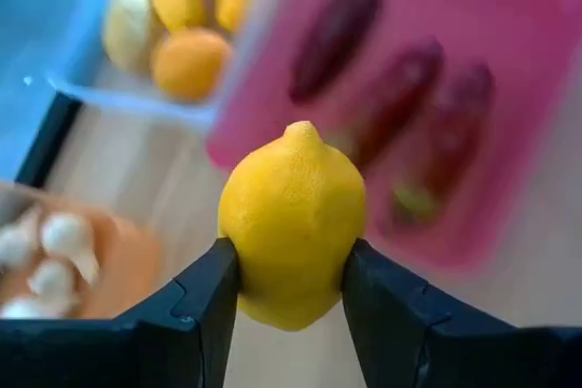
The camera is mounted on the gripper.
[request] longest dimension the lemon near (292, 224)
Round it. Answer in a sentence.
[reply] At full length, the lemon near (292, 224) measures close to 0.06 m.
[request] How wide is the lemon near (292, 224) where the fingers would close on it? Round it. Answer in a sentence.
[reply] The true width of the lemon near (292, 224) is 0.04 m.
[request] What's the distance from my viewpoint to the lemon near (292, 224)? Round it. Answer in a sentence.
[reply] In this image, the depth of the lemon near (292, 224) is roughly 0.09 m.
